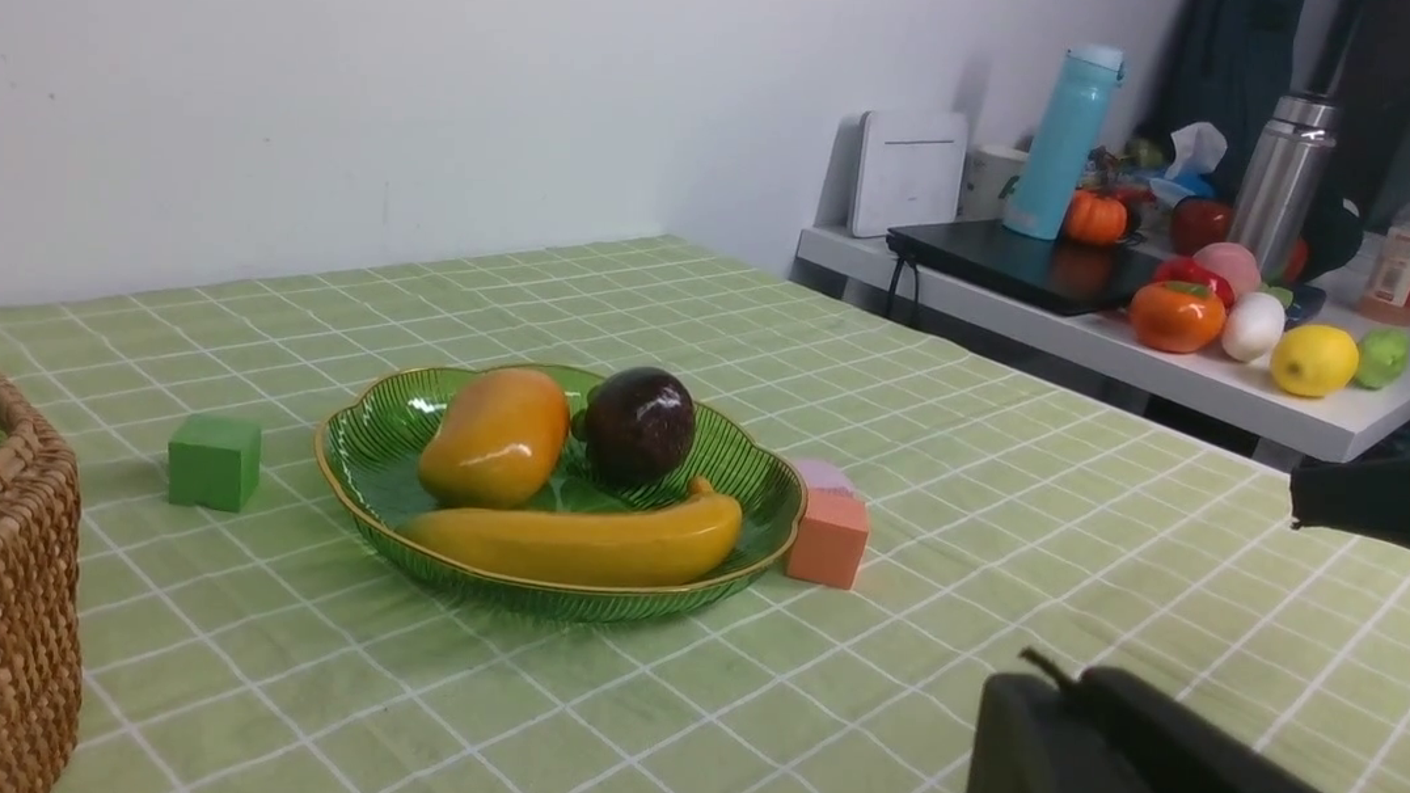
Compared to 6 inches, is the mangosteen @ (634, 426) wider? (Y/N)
N.

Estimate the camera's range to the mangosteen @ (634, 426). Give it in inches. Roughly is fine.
25

